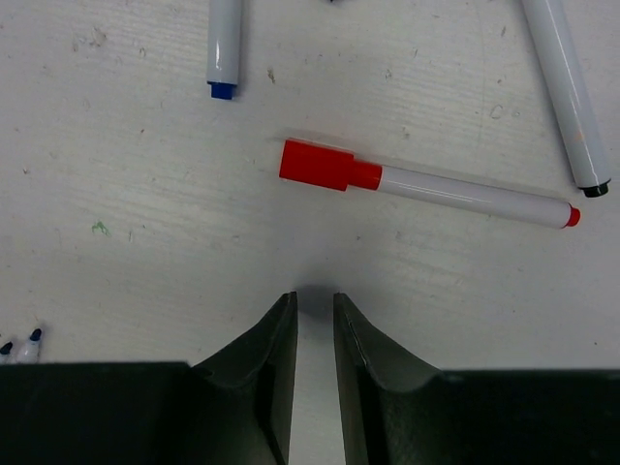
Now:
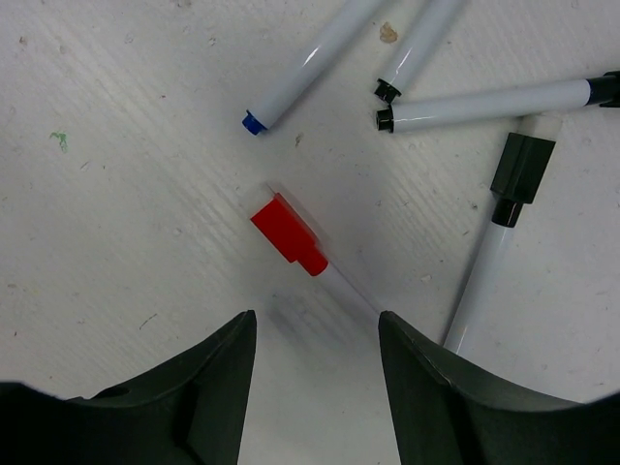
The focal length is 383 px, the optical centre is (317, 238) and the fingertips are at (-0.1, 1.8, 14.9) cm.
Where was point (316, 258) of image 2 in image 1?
[366, 170]
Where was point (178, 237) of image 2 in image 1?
[239, 243]
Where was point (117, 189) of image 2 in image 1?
[165, 237]
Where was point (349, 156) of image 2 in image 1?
[327, 53]
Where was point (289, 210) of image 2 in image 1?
[310, 145]
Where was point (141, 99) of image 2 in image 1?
[129, 146]
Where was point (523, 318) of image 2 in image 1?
out of view
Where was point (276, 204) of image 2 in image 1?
[294, 148]
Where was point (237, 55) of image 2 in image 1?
[171, 48]
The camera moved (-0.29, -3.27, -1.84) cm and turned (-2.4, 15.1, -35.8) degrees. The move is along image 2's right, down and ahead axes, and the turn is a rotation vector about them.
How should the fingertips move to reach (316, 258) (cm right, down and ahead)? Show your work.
Same point in image 1: (366, 170)
Lens distortion: small
Corrected for the turn = (366, 170) rotated by (2.4, -15.1, 35.8) degrees = (306, 166)
Disparity in y = 166 - 258 = -92 px
Pixels from centre = 166 - 238 = -72 px
Depth = (focal length · move down - pixels from centre · move ahead) / disparity = (383 · (-3.27) - (-72) · (-1.84)) / (-92) = (-1252.41 - 132.48) / (-92) = -1384.89 / (-92) = 15.1 cm
Right of the camera = (x - centre x) · depth / focal length = (316 - 317) · 15.1 / 383 = 0.0 cm
Down from the camera = (y - centre y) · depth / focal length = (258 - 238) · 15.1 / 383 = 0.8 cm
Offset = (right, down, depth) - fingertips = (0.0, 0.8, 15.1) - (-0.1, 1.8, 14.9) = (0.1, -1.0, 0.2) cm
If I closed now, would that point be between the fingertips? maybe
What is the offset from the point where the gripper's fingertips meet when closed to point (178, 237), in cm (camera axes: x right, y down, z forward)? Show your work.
Same point in image 1: (239, 243)
Lens distortion: small
Corrected for the turn = (239, 243) rotated by (2.4, -15.1, 35.8) degrees = (150, 144)
Disparity in y = 144 - 237 = -93 px
Pixels from centre = 144 - 238 = -94 px
Depth = (focal length · move down - pixels from centre · move ahead) / disparity = (383 · (-3.27) - (-94) · (-1.84)) / (-93) = (-1252.41 - 172.96) / (-93) = -1425.37 / (-93) = 15.3 cm
Right of the camera = (x - centre x) · depth / focal length = (178 - 317) · 15.3 / 383 = -5.6 cm
Down from the camera = (y - centre y) · depth / focal length = (237 - 238) · 15.3 / 383 = 0.0 cm
Offset = (right, down, depth) - fingertips = (-5.6, 0.0, 15.3) - (-0.1, 1.8, 14.9) = (-5.5, -1.8, 0.4) cm
If I closed now, would that point be between the fingertips? no
